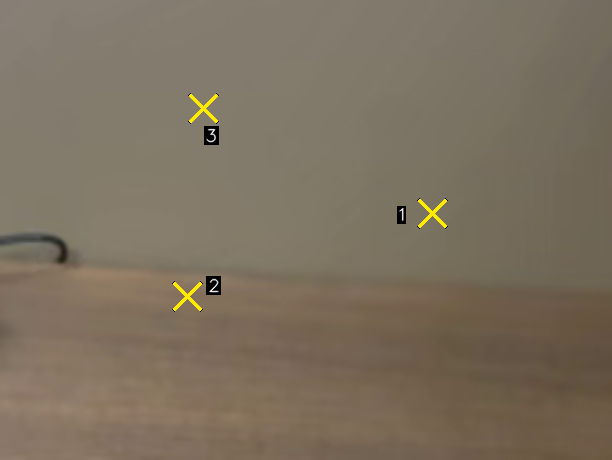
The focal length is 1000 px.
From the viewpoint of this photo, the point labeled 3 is 60 cm away.
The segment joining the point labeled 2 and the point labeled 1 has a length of 16 cm.
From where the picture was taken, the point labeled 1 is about 63 cm away.
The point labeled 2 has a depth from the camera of 60 cm.
